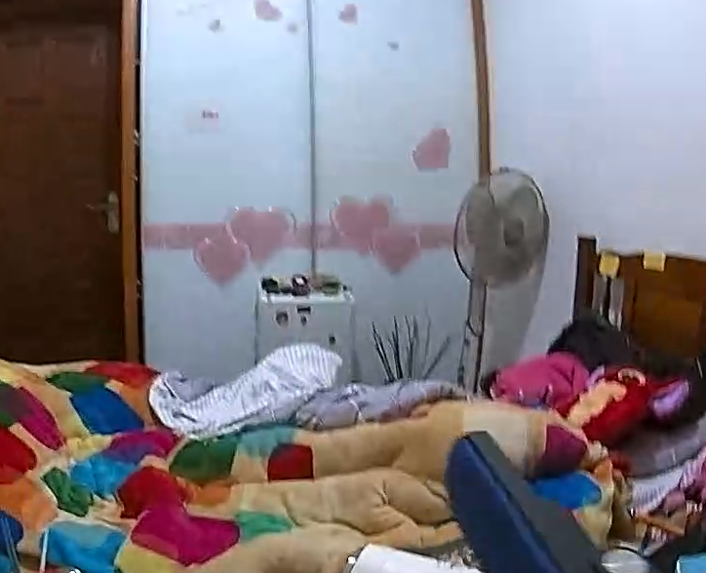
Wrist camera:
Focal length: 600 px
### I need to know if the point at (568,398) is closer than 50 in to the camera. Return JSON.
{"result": false}

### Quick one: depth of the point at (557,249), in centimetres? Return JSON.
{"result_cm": 220.8}

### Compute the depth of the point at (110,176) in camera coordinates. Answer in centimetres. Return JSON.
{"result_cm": 280.0}

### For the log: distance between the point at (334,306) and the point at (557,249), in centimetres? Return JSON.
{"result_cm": 88.1}

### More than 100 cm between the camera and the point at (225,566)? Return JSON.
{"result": false}

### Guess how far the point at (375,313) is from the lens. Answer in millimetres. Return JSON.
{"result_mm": 2619}

